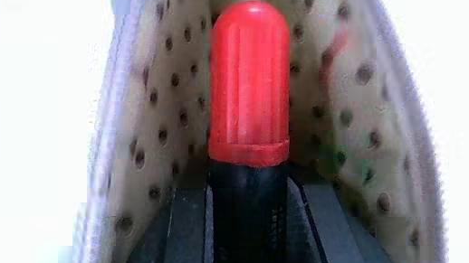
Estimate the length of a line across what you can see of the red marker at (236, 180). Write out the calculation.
True size ≈ 1.7 cm
Opposite edges: (209, 180), (286, 181)
Apparent size = √((286 - 209)² + (181 - 180)²) = 77 px
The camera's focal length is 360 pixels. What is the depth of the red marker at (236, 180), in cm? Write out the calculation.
Distance from the camera = focal length · true size / apparent size = 360 · 1.7 / 77 = 7.9 cm
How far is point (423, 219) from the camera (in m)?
0.070
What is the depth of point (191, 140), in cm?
9.9
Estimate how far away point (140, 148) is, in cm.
8.1
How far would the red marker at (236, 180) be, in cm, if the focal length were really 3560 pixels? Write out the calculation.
Distance from the camera = focal length · true size / apparent size = 3560 · 1.7 / 77 = 78.6 cm
